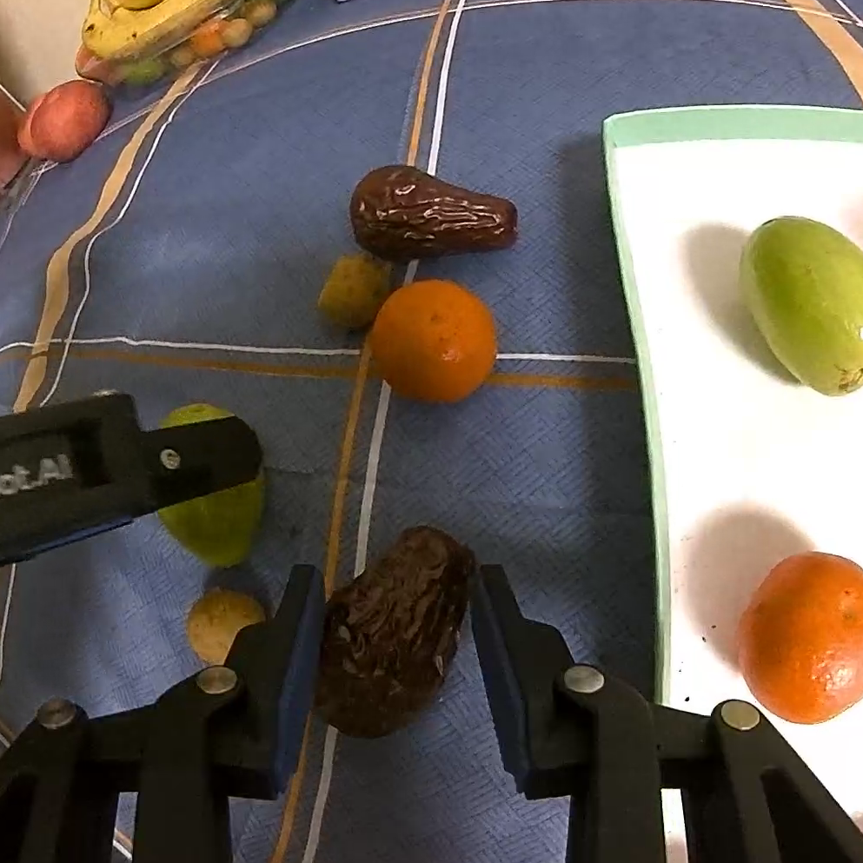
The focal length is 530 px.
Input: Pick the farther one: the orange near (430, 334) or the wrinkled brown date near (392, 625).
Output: orange
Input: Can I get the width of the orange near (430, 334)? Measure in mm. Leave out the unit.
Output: 34
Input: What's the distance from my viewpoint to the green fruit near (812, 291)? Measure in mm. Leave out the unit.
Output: 90
